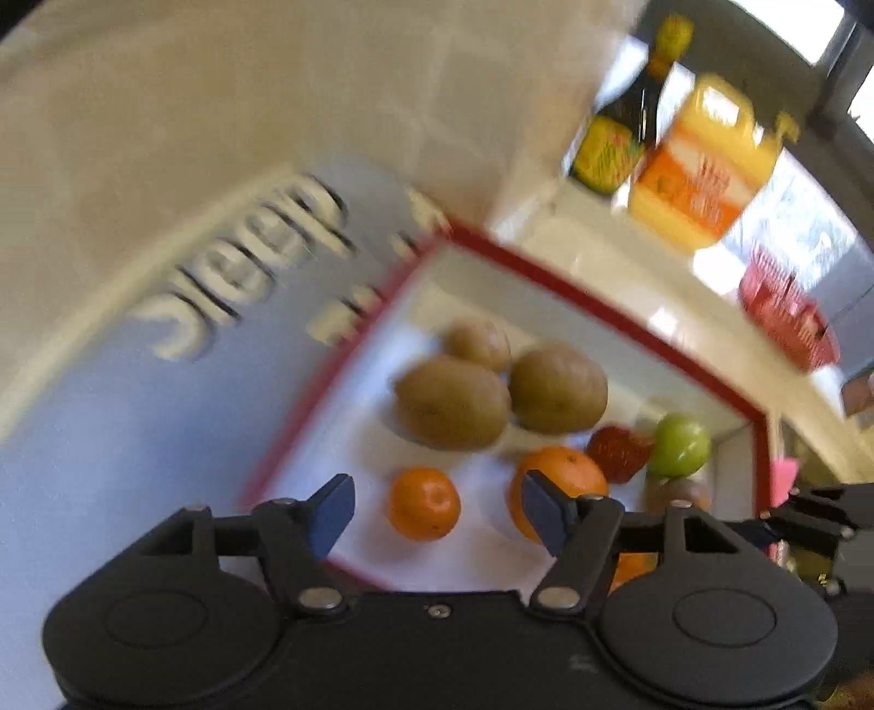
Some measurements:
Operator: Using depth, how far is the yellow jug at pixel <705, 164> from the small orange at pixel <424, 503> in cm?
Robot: About 48.1 cm apart.
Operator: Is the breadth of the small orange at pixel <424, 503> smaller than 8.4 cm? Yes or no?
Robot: yes
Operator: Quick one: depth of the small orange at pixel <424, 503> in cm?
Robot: Estimated at 18.7 cm.
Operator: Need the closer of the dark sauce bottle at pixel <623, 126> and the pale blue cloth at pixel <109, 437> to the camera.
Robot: The pale blue cloth is in front.
